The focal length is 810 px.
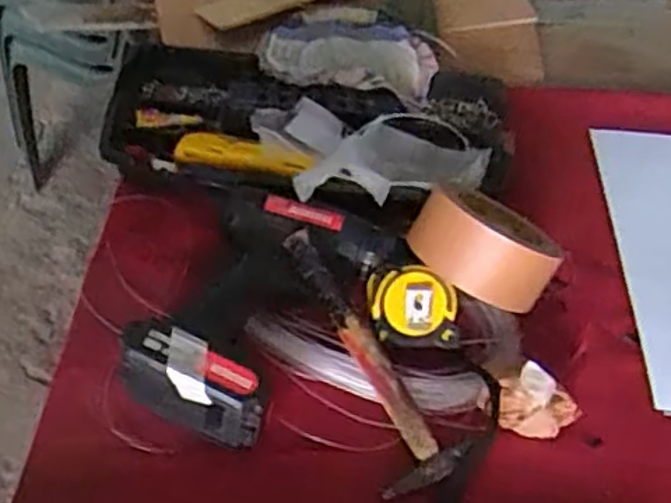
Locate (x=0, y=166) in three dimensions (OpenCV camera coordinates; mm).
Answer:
(-717, -181, 1706)

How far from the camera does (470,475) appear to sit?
22.10 inches

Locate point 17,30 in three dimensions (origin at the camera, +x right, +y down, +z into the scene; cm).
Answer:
(-55.0, -38.3, 138.0)

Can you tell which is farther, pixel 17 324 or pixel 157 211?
pixel 17 324

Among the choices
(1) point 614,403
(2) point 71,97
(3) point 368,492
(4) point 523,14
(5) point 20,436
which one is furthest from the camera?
(2) point 71,97

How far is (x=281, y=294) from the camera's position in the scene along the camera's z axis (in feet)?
2.015

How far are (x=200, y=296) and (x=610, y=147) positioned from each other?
0.415 meters

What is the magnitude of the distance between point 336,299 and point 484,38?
1.362 feet

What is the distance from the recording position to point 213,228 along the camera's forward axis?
65.0cm

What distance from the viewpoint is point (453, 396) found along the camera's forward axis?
0.596m

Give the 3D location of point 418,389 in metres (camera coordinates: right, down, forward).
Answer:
(0.061, 0.101, 0.595)

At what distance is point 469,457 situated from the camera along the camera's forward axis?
57.0cm

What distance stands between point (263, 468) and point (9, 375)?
101.3 centimetres

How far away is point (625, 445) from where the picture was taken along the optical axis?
591mm

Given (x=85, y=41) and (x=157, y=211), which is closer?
(x=157, y=211)

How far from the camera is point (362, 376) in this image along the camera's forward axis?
0.598m

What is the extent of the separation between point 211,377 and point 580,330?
29.2 centimetres

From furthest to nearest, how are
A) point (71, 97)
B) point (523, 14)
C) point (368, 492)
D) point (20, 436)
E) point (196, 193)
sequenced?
point (71, 97) → point (20, 436) → point (523, 14) → point (196, 193) → point (368, 492)

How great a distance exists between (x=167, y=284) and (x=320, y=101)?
20.9cm

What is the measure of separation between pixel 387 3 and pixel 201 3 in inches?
7.84

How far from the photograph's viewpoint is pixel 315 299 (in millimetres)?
609

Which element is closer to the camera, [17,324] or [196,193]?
[196,193]

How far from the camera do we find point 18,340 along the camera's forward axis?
4.746 feet
